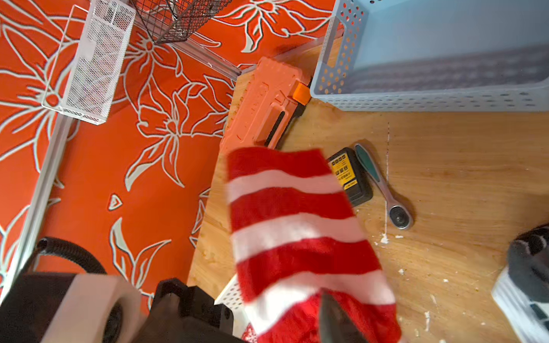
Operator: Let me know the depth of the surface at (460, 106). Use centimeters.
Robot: 35.1 centimeters
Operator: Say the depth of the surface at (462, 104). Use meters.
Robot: 0.342 meters
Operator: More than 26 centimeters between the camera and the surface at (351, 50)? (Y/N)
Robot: Y
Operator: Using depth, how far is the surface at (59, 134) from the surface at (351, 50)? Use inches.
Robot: 27.0 inches
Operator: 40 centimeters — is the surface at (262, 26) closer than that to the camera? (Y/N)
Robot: N
